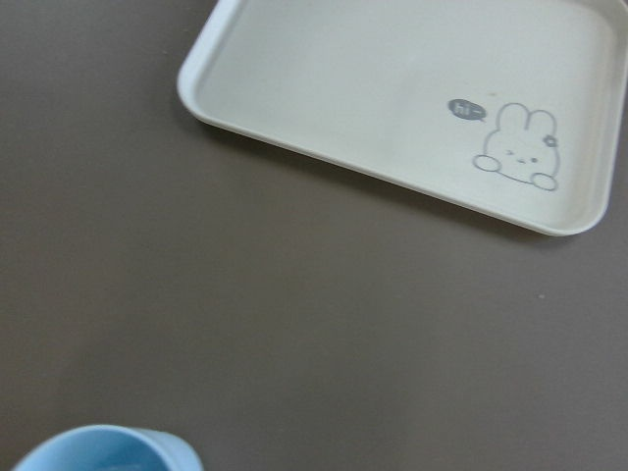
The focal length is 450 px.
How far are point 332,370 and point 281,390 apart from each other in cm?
3.2

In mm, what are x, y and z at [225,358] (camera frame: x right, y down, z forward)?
(-54, 75, 273)

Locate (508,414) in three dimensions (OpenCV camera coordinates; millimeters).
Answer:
(115, 107, 268)

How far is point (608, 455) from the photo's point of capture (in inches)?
10.35

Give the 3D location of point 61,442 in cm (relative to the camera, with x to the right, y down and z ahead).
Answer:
(-10.5, 8.6, 18.8)

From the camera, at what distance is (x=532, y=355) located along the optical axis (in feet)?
0.917

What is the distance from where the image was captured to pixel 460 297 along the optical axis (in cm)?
29.0

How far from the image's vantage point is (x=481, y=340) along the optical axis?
11.09 inches

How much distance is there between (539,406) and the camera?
0.270 m

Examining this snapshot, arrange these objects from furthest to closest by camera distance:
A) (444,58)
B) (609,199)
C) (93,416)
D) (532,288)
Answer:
(444,58) → (609,199) → (532,288) → (93,416)

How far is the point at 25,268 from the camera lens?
0.942 feet

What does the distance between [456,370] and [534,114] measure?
0.194 metres

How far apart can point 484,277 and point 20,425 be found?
0.959 ft

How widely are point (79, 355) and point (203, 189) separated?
0.127m

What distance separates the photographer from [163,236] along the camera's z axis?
297mm

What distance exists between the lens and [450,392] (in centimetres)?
27.1

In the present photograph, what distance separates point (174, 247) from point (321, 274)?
9.7 centimetres

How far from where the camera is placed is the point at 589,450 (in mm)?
264

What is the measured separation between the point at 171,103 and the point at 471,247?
0.767 feet

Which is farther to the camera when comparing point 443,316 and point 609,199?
point 609,199

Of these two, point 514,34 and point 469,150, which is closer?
point 469,150

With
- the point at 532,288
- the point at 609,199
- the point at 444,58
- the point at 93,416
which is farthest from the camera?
the point at 444,58

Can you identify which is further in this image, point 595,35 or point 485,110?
point 595,35
